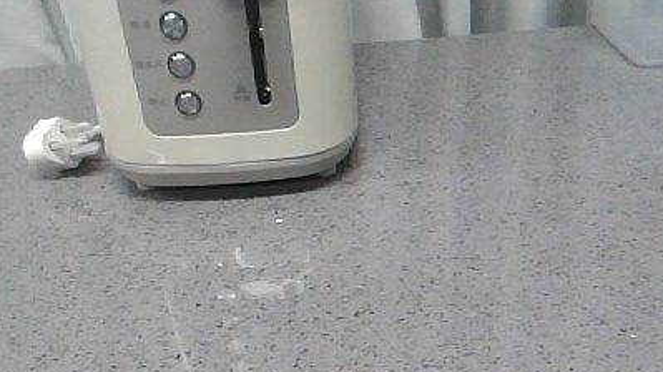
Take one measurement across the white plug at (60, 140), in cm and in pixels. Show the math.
Actual size ≈ 3.2 cm
Edges: (53, 117), (70, 168)
Size in the image = √((70 − 53)² + (168 − 117)²) = 54 px
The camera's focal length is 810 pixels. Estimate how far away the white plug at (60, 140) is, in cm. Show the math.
Distance = focal length × actual size ÷ size in the image = 810 × 3.2 ÷ 54 = 48.0 cm
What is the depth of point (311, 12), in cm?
42.0
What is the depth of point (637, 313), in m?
0.38
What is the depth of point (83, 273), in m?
0.42
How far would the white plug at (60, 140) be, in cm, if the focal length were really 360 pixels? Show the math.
Distance = focal length × actual size ÷ size in the image = 360 × 3.2 ÷ 54 = 21.3 cm
